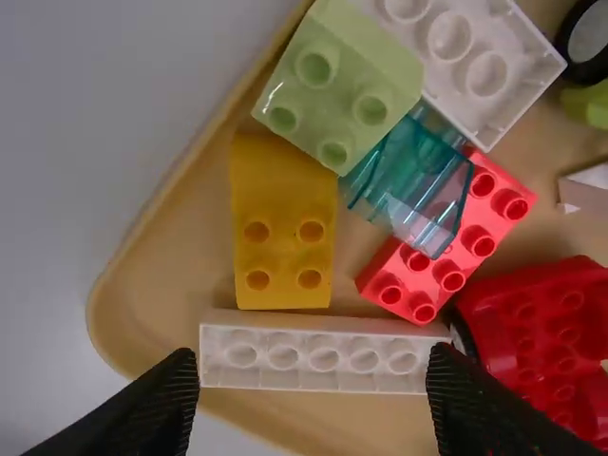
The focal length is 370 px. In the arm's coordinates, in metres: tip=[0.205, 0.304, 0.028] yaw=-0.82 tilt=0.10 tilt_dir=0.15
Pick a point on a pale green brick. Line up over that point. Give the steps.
Pale green brick: pixel (343, 83)
Spot straight below the gripper: (307, 290)
Offset right in the picture ≈ 0.009 m
Offset up in the picture ≈ 0.067 m
Picture right, in the arm's axes = (cos(yaw), sin(yaw)) = (cos(-0.82), sin(-0.82)) = (0.682, -0.731)
Picture up, in the arm's axes = (-sin(yaw), cos(yaw)) = (0.731, 0.682)
Move = offset right × picture right + offset up × picture up = 0.009 × (0.682, -0.731) + 0.067 × (0.731, 0.682) = (0.055, 0.039) m
New position = tip + move = (0.205, 0.304) + (0.055, 0.039) = (0.260, 0.343) m
Length of the move = √(0.055² + 0.039²) = 0.067 m
Lined up to begin with (within 0.02 m)? 0.067 ≥ 0.02, so no
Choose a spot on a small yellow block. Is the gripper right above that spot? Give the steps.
Small yellow block: pixel (283, 192)
Spot straight below the gripper: (307, 290)
Offset right in the picture ≈ -0.007 m
Offset up in the picture ≈ 0.035 m
Picture right, in the arm's axes = (cos(yaw), sin(yaw)) = (cos(-0.82), sin(-0.82)) = (0.682, -0.731)
Picture up, in the arm's axes = (-sin(yaw), cos(yaw)) = (0.731, 0.682)
Move = offset right × picture right + offset up × picture up = -0.007 × (0.682, -0.731) + 0.035 × (0.731, 0.682) = (0.021, 0.029) m
New position = tip + move = (0.205, 0.304) + (0.021, 0.029) = (0.226, 0.333) m
Length of the move = √(0.021² + 0.029²) = 0.036 m
Lined up (within 0.02 m)? 0.036 ≥ 0.02, so no
